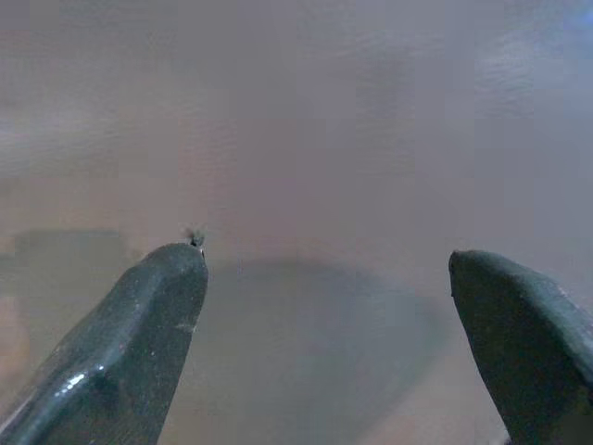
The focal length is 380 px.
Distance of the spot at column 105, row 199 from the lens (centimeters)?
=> Around 18 cm.
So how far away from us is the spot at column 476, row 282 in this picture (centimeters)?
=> It's roughly 9 cm from the lens.
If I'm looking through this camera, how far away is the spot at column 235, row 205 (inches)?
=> 7 in from the camera.
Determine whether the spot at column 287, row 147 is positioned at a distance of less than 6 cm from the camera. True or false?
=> False
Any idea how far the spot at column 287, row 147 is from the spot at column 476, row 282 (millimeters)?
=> They're about 95 mm apart.
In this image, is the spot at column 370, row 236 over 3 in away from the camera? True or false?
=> True
